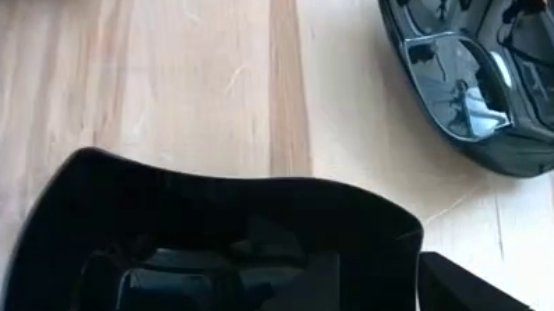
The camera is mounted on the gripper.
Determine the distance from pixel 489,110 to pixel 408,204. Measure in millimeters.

42 mm.

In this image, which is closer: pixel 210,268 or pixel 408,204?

Pixel 210,268.

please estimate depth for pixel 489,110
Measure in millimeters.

148 mm.

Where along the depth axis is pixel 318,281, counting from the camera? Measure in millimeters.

86 mm.

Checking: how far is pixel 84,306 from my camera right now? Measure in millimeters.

113 mm.

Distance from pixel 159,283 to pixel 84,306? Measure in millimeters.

18 mm.

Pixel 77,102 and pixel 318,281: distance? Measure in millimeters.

90 mm.

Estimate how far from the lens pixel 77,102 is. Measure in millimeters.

137 mm.

